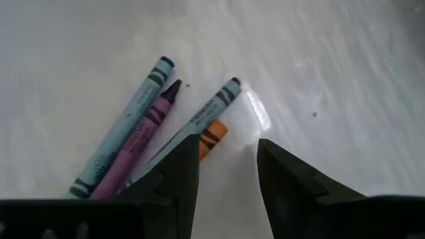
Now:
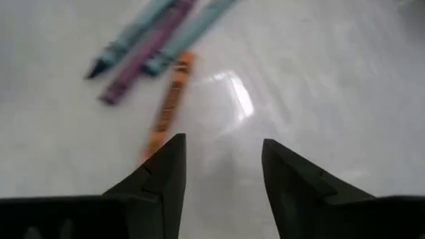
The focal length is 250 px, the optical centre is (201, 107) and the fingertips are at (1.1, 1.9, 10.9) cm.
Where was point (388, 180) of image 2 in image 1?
out of view
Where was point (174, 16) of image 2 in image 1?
[146, 130]
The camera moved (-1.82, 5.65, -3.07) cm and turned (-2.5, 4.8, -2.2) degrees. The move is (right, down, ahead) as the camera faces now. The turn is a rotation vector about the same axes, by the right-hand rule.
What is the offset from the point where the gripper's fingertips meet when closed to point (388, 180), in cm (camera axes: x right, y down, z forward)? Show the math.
Same point in image 1: out of view, so can't triangulate
Depth: about 14.9 cm
Right of the camera: about 11.3 cm
Down from the camera: about 4.5 cm
Offset = (right, down, depth) - fingertips = (11.3, 4.5, 14.9) - (1.1, 1.9, 10.9) = (10.2, 2.6, 4.0) cm
Would closing now pinch that exact spot? no
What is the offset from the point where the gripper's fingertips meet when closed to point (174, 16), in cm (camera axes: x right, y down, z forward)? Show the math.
Same point in image 1: (146, 130)
Lens distortion: small
Corrected for the turn = (146, 130) rotated by (2.5, -4.8, 2.2) degrees = (123, 117)
Parallax in y = 117 - 16 = 101 px
Pixels from centre = 117 - 107 = 10 px
Depth = (focal length * move down - pixels from centre * move ahead) / parallax = (250 * 5.65 - 10 * (-3.07)) / 101 = (1412.5 - (-30.7)) / 101 = 1443.2 / 101 = 14.3 cm
Right of the camera = (x - centre x) * depth / focal length = (174 - 201) * 14.3 / 250 = -1.5 cm
Down from the camera = (y - centre y) * depth / focal length = (16 - 107) * 14.3 / 250 = -5.2 cm
Offset = (right, down, depth) - fingertips = (-1.5, -5.2, 14.3) - (1.1, 1.9, 10.9) = (-2.6, -7.1, 3.4) cm
Would closing now pinch that exact spot? no
